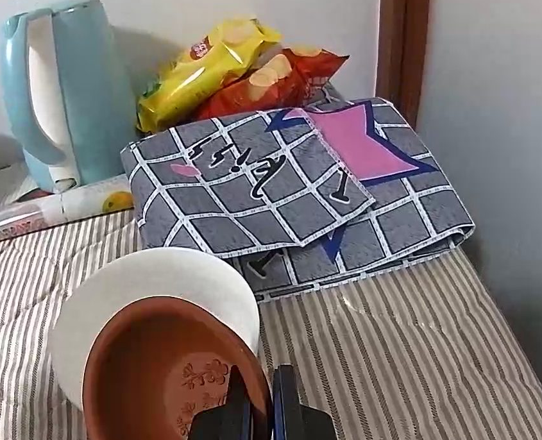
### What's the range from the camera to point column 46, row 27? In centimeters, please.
29.8cm

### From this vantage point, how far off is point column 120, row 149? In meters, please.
0.404m

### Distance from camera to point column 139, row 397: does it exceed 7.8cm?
yes

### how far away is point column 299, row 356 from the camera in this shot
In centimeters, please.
25.4cm

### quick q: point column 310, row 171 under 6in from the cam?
no

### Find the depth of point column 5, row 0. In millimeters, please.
372mm

